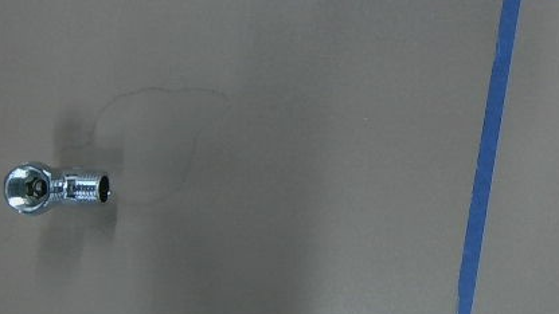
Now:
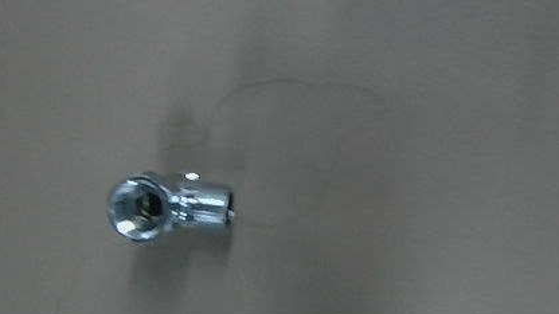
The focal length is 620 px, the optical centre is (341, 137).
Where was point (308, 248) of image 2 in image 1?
[178, 219]
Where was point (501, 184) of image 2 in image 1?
[323, 155]
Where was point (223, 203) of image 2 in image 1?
[96, 183]
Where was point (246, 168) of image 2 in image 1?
[124, 160]
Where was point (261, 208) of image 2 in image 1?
[138, 191]
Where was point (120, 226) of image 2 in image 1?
[11, 201]
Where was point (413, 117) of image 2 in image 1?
[251, 109]
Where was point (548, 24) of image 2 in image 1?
[347, 31]
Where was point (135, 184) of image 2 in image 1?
[25, 171]
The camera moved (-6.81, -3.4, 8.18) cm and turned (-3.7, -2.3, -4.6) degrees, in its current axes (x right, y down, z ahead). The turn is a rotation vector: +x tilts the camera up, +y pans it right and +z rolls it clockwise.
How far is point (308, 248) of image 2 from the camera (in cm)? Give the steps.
In image 1: (178, 219)
Lens distortion: small
Without the rotation = (178, 219) rotated by (3.7, 2.3, 4.6) degrees = (201, 166)
Disparity in x = 201 − 308 = -107 px
Pixels from centre = 201 − 341 = -140 px
Depth = (focal length × move right − pixels from centre × move ahead) ÷ disparity = (620 × (-6.81) − (-140) × 8.18) ÷ (-107) = (-4222.2 − (-1145.2)) ÷ (-107) = -3077 ÷ (-107) = 28.8 cm
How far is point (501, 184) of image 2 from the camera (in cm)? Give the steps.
In image 1: (323, 155)
Lens distortion: small
Without the rotation = (323, 155) rotated by (3.7, 2.3, 4.6) degrees = (348, 114)
Disparity in x = 348 − 501 = -153 px
Pixels from centre = 348 − 341 = 7 px
Depth = (focal length × move right − pixels from centre × move ahead) ÷ disparity = (620 × (-6.81) − 7 × 8.18) ÷ (-153) = (-4222.2 − 57.26) ÷ (-153) = -4279.46 ÷ (-153) = 28.0 cm
